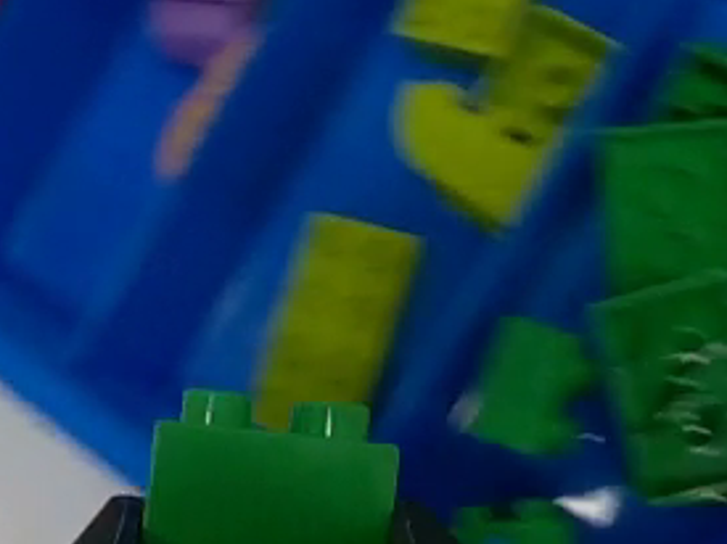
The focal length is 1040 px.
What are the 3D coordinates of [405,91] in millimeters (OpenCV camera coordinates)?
(12, -53, 315)

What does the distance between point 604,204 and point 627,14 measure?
65 mm

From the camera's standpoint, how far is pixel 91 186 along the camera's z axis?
0.343 metres

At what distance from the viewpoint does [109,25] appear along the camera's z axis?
34.1 cm

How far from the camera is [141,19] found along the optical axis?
34.9 centimetres

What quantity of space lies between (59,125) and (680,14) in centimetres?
19.2

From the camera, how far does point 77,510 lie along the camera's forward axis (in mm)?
323

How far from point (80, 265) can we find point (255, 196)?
0.237 ft

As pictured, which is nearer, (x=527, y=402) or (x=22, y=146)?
(x=527, y=402)

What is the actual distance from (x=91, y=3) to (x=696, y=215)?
0.193 metres

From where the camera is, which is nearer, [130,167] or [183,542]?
[183,542]

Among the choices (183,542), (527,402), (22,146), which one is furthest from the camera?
(22,146)

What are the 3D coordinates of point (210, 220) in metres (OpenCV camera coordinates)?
(-0.043, -0.014, 0.291)

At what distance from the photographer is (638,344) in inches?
9.47

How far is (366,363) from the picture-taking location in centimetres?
28.3

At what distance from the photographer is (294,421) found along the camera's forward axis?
0.452 feet

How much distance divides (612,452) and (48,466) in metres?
0.178

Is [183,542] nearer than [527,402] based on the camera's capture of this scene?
Yes

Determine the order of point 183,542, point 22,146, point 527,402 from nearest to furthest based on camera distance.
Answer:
point 183,542 → point 527,402 → point 22,146

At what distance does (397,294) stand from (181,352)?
0.235 feet

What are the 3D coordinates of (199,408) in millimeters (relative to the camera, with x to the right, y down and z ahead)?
(-22, 18, 135)

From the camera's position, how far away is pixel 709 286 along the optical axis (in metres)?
0.238

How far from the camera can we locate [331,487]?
13.1 cm
